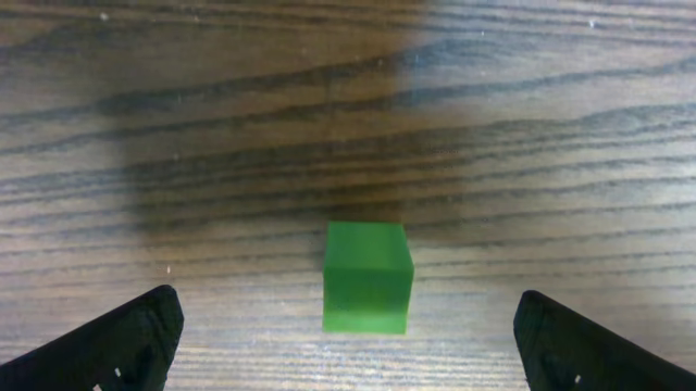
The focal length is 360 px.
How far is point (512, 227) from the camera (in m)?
0.124
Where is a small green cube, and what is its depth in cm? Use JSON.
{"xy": [369, 276], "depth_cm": 10.1}
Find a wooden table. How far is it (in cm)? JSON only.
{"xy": [544, 130], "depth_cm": 11.0}
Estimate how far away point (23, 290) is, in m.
0.135
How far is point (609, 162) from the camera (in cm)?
11.4
